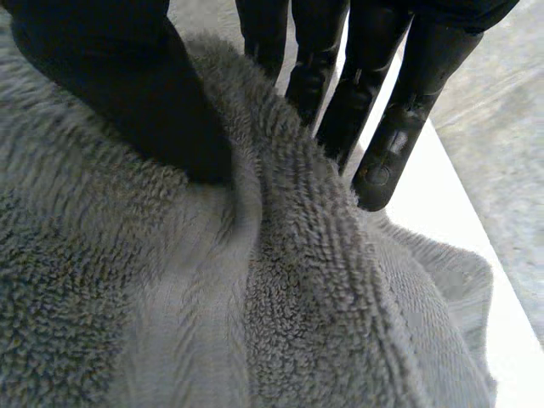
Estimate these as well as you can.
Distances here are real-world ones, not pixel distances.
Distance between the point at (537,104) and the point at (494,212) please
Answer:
0.151m
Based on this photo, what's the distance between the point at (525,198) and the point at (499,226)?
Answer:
0.048m
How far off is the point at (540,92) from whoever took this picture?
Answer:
0.436m
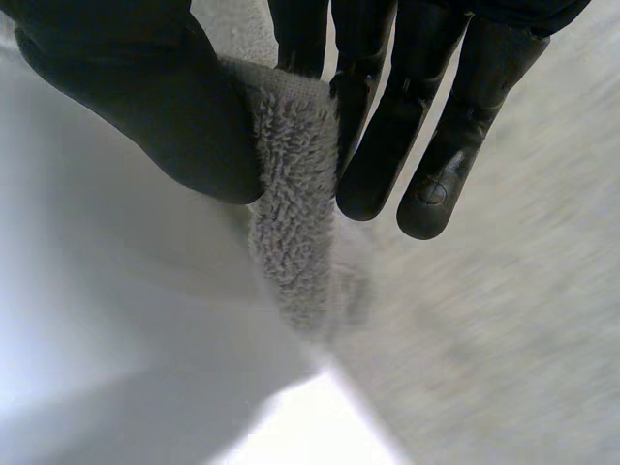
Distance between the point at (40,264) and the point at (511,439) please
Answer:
0.586m
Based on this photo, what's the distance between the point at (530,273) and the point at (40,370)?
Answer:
0.542m
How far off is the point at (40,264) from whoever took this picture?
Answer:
0.335m
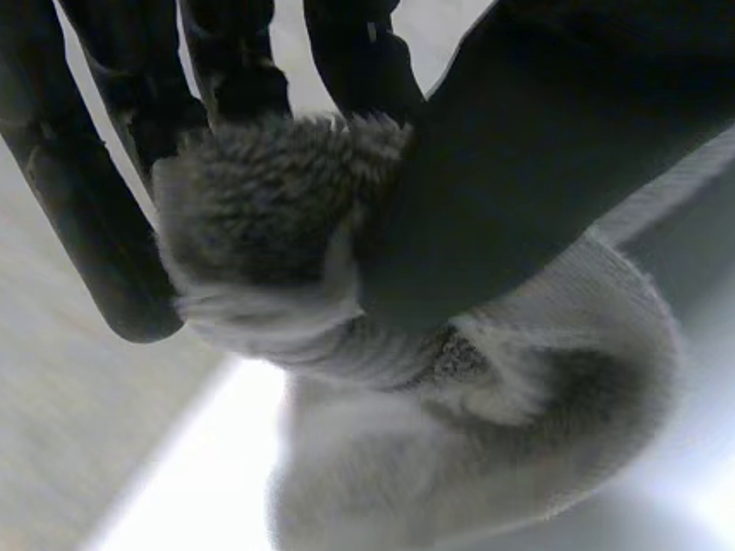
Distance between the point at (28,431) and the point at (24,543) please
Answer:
0.097m
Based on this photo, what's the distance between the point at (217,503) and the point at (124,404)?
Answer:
0.159m
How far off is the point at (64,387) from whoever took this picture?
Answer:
0.573m
